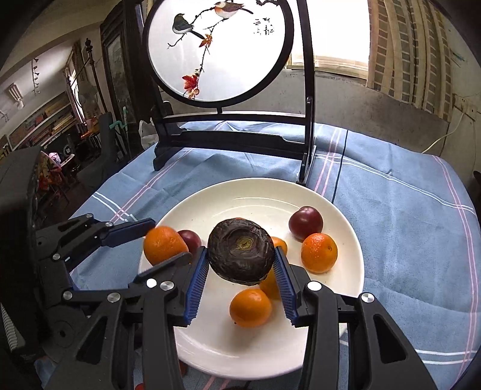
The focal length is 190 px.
[request] If the photo is flipped horizontally, on which side of the dark red plum would the large orange @ (164, 244) appear: left or right?
[A] right [B] left
[reply] [A]
[request] In a frame centered on the large orange @ (164, 244) with image x pointing right, is the x coordinate of the wrinkled dark brown fruit @ (240, 252) positive or negative?
[A] positive [B] negative
[reply] [A]
[request] Suppose the dark red plum and the wrinkled dark brown fruit @ (240, 252) traded spots. Would the dark red plum then be farther from the camera than the wrinkled dark brown fruit @ (240, 252)?
[A] no [B] yes
[reply] [A]
